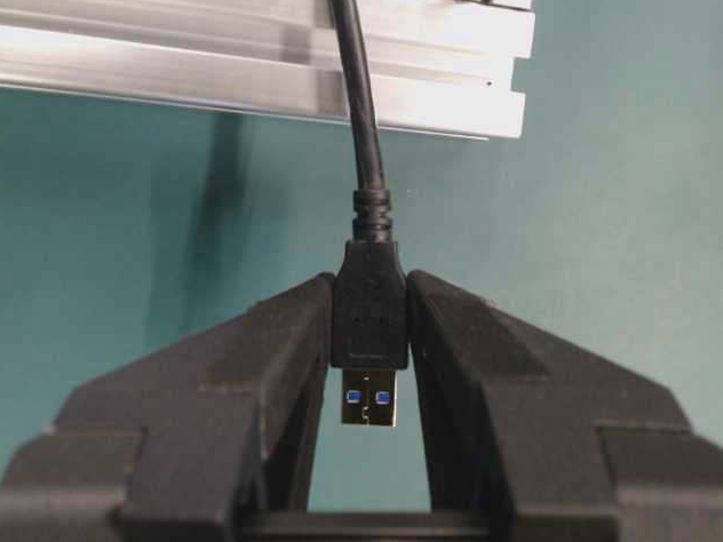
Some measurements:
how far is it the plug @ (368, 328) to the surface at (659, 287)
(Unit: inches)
~4.8 inches
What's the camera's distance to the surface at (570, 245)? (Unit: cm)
~21.1 centimetres
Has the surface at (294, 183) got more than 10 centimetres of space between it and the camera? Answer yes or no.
yes
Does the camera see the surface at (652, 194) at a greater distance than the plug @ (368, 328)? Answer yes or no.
yes
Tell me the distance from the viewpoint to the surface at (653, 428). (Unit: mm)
~82 millimetres
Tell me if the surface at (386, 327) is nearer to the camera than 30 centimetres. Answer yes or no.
yes
